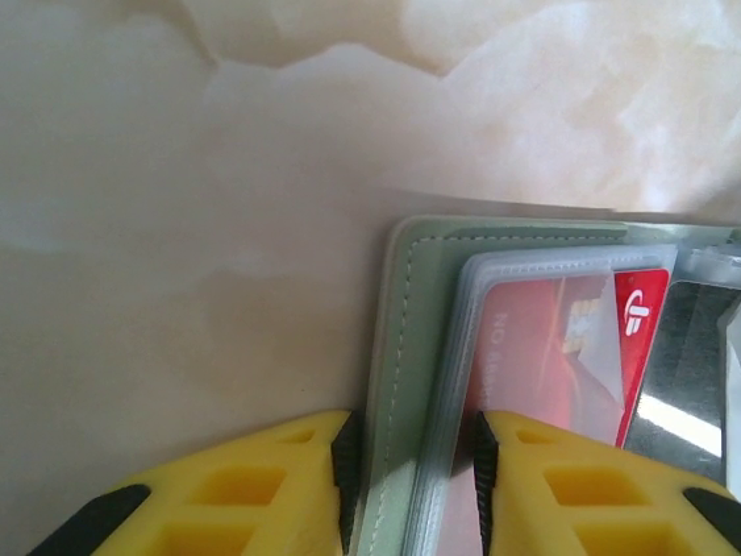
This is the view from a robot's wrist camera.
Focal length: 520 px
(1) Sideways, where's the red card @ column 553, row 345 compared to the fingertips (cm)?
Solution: right: 2.7 cm
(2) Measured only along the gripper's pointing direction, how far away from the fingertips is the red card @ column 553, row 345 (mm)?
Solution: 14 mm
